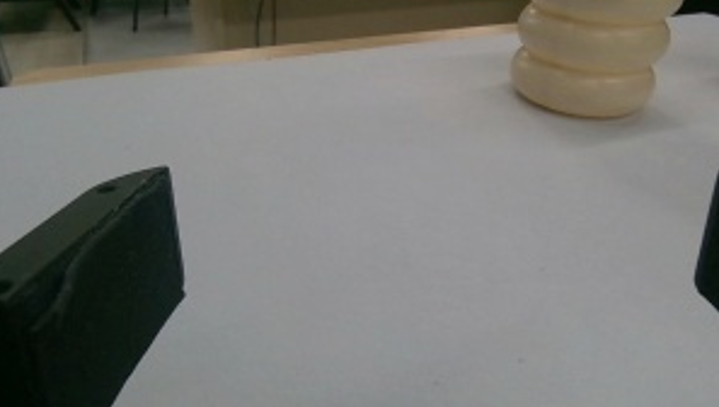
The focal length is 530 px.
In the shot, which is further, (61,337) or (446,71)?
(446,71)

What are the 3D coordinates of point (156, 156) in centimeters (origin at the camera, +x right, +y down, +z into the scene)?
(-11.6, -2.7, 30.3)

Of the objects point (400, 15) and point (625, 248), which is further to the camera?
point (400, 15)

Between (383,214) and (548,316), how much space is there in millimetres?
91

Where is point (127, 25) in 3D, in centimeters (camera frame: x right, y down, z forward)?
(-135.7, -104.3, 307.2)

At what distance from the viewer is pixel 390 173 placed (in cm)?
29.3

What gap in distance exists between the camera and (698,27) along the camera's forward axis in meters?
0.59

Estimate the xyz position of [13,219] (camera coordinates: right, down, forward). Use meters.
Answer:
(-0.159, 0.007, 0.248)

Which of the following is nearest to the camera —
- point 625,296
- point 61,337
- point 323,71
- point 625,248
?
point 61,337

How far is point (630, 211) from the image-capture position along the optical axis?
0.865ft

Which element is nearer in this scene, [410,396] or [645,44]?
[410,396]

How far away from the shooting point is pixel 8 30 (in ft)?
9.77

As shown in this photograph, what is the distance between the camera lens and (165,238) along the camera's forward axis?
0.09m

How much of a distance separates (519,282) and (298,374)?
0.10m

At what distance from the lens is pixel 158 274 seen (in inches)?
3.42

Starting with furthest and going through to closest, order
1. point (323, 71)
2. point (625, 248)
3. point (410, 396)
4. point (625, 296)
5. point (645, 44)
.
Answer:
point (323, 71)
point (645, 44)
point (625, 248)
point (625, 296)
point (410, 396)

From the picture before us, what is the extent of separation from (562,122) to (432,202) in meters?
0.15

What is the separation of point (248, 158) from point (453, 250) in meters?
0.13

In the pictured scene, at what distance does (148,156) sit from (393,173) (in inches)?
5.49

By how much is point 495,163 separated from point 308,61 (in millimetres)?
215

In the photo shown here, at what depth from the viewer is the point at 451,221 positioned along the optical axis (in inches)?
9.98

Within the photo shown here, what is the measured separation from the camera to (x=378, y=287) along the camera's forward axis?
8.44 inches

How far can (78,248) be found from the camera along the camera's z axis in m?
0.07
